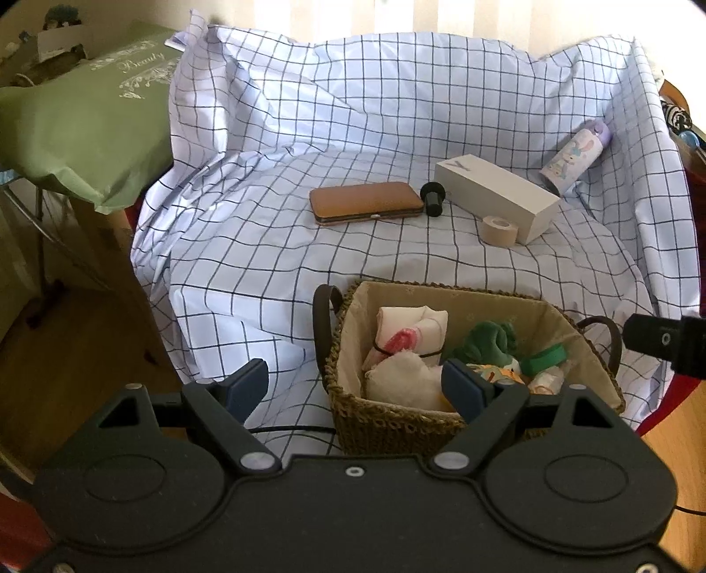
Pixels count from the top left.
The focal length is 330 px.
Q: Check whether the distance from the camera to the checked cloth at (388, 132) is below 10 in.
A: No
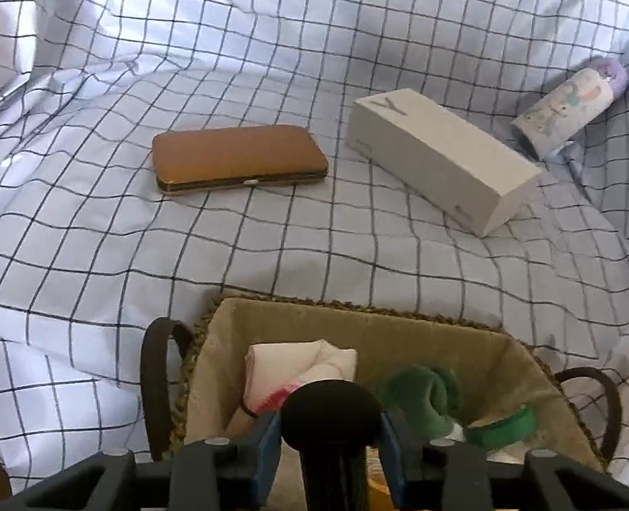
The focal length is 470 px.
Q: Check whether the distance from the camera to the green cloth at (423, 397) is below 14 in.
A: Yes
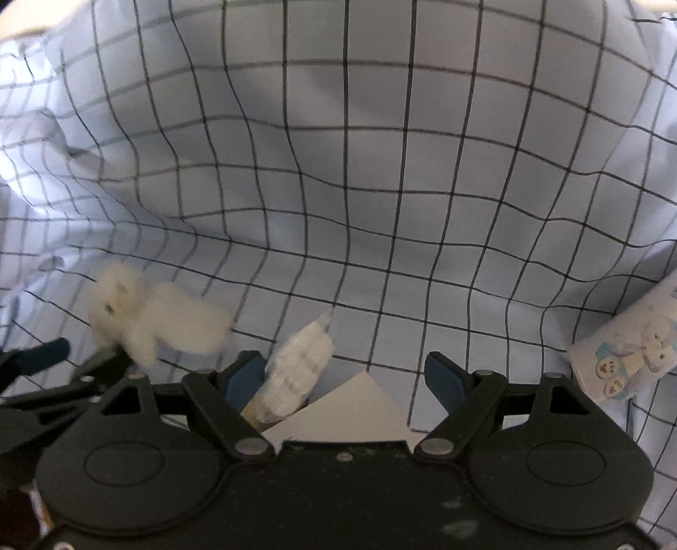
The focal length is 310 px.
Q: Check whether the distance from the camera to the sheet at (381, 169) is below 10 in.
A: Yes
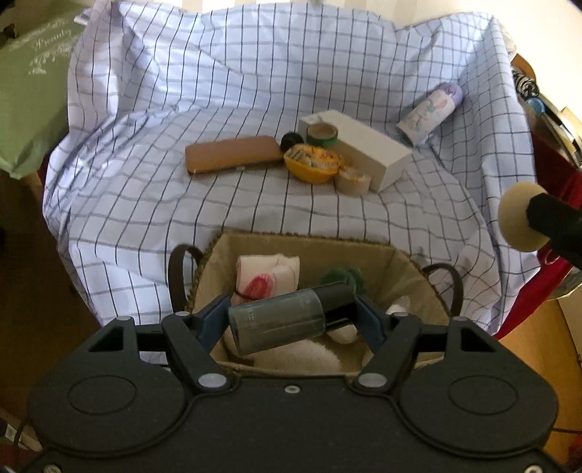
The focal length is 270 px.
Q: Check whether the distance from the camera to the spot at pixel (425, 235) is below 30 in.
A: Yes
